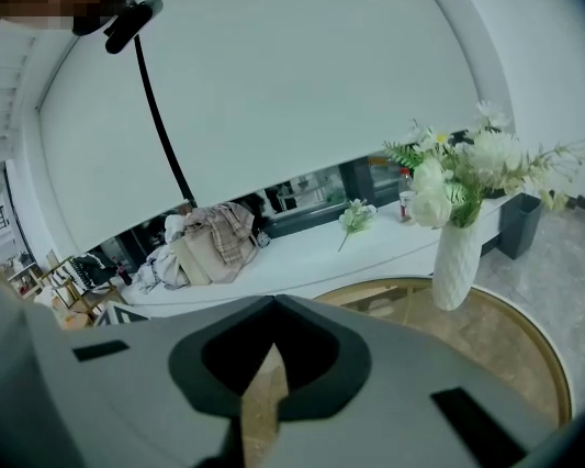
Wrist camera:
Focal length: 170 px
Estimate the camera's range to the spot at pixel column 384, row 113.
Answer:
About 570 mm.
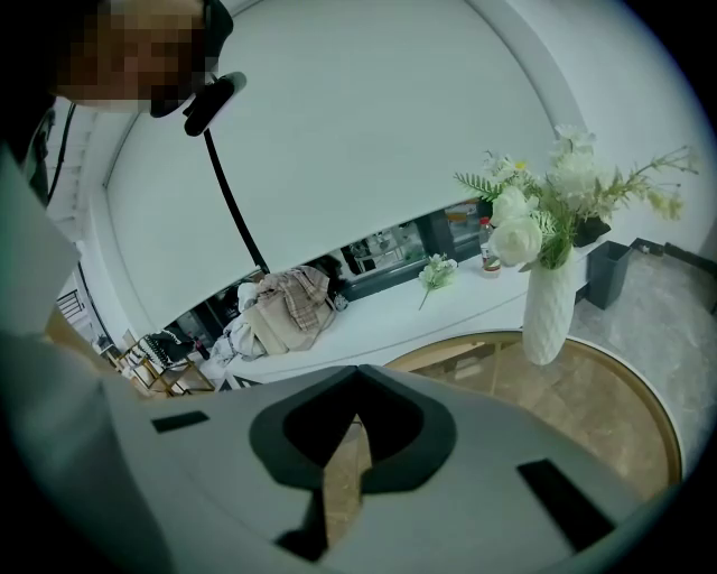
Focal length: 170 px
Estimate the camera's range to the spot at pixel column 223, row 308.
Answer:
About 1235 mm.
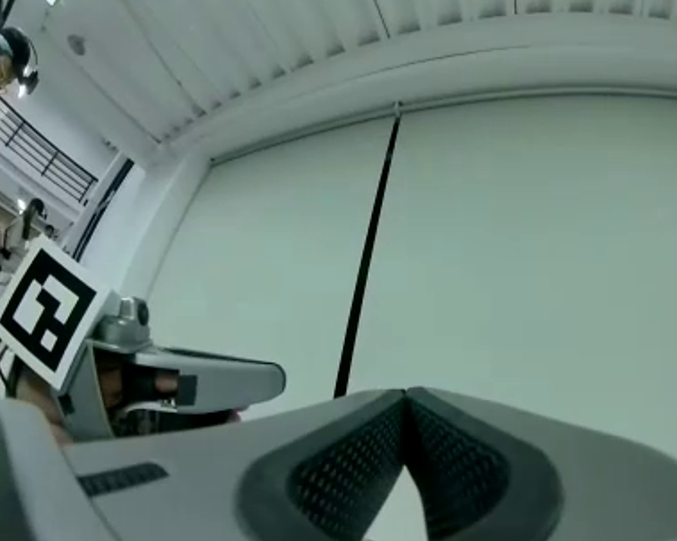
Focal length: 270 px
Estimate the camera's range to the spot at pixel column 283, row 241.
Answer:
About 1372 mm.
